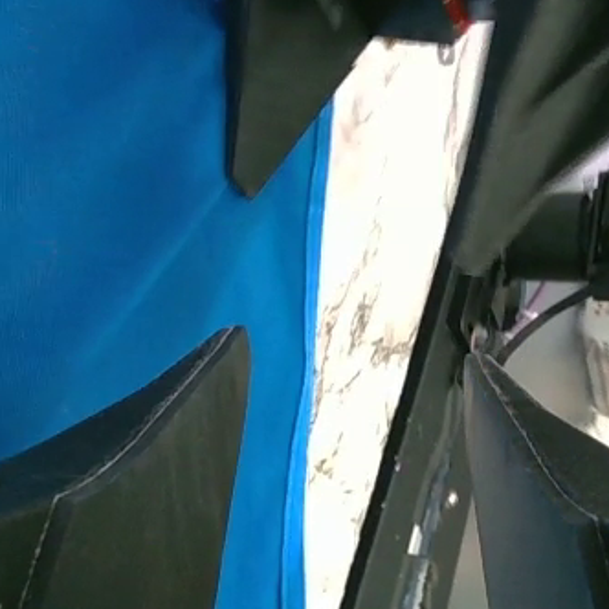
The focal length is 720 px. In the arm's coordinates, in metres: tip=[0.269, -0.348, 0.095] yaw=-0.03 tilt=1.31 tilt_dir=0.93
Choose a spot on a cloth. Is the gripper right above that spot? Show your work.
Cloth: pixel (22, 228)
Where the gripper would land: (89, 357)
Error right in the picture ≈ -0.021 m
Error up in the picture ≈ 0.030 m
Picture right, in the arm's axes = (cos(yaw), sin(yaw)) = (cos(-0.03), sin(-0.03)) = (1.000, -0.030)
Picture up, in the arm's axes = (-sin(yaw), cos(yaw)) = (0.030, 1.000)
Move = error right · picture right + error up · picture up = -0.021 · (1.000, -0.030) + 0.030 · (0.030, 1.000) = (-0.020, 0.031) m
Goal = tip + move = (0.269, -0.348) + (-0.020, 0.031) = (0.249, -0.317) m
Length of the move = √((-0.020)² + 0.031²) = 0.037 m
Lined up (within 0.02 m)? 0.037 ≥ 0.02, so no
